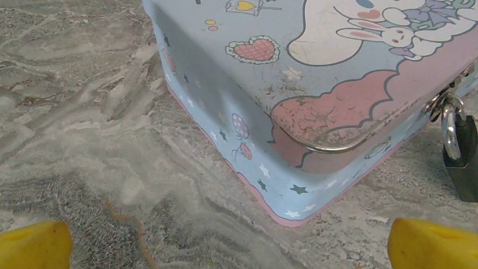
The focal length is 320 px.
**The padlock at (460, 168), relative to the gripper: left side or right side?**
Pretty sure it's right.

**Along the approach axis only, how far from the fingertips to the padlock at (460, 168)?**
That'd be 51 millimeters.

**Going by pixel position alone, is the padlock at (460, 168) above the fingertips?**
Yes.

